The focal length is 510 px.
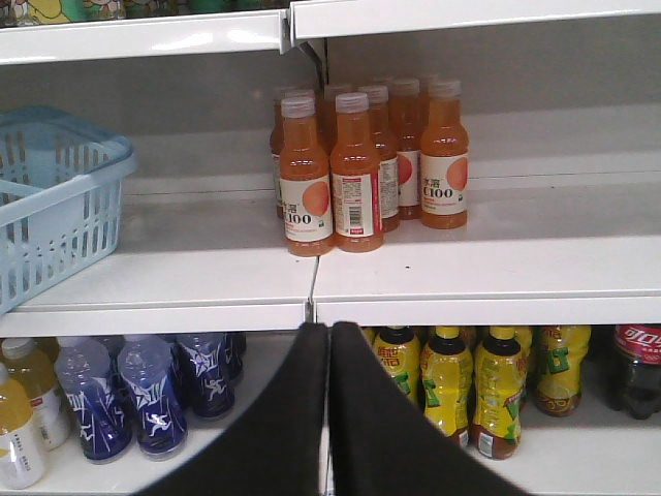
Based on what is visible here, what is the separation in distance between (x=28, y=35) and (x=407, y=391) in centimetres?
60.1

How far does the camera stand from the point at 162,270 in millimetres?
658

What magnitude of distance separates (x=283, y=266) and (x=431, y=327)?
215 millimetres

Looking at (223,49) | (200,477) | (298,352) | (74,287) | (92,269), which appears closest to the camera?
(200,477)

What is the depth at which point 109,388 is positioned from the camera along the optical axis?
72.6 centimetres

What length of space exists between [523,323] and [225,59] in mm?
577

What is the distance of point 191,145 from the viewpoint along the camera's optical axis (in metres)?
0.86

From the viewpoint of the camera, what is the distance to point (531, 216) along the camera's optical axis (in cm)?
72.4

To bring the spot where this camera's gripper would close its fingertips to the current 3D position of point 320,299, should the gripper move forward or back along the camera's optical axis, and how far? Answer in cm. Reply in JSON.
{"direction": "forward", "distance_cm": 44.6}

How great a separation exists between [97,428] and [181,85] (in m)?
0.53

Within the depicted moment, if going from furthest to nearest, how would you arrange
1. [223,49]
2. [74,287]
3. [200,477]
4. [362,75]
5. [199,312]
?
[362,75], [74,287], [199,312], [223,49], [200,477]

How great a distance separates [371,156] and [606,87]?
0.41m

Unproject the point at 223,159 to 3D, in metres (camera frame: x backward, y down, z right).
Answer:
(-0.863, -0.123, -0.176)

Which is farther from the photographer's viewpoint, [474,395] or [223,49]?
[474,395]

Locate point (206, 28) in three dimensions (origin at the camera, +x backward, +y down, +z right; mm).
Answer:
(-447, -178, -106)

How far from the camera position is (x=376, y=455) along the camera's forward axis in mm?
67

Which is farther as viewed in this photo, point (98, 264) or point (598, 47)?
point (598, 47)

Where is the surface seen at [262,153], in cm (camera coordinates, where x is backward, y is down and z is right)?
(-85.4, -13.3, -10.8)

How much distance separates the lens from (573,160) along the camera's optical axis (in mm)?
816

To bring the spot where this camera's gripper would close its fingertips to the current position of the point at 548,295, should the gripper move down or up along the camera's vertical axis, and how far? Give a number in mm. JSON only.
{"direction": "down", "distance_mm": 35}

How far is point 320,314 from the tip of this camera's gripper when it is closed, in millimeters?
449

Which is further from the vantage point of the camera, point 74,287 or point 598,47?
point 598,47

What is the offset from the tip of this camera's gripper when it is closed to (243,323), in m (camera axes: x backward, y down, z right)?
(-0.454, 0.073, -0.095)

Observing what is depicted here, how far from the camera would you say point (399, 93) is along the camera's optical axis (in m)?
0.69

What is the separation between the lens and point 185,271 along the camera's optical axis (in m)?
0.65

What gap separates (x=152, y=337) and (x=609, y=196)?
0.70 m

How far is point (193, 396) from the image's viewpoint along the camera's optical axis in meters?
0.80
